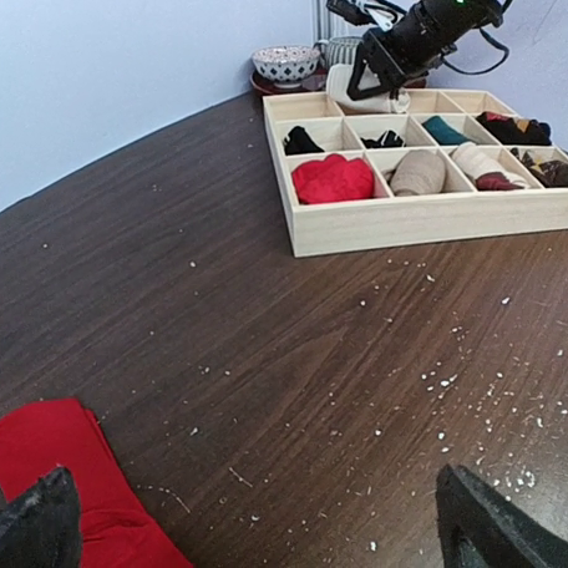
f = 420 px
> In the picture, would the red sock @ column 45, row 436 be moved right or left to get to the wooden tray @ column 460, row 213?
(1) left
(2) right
2
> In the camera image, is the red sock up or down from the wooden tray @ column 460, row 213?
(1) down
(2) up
1
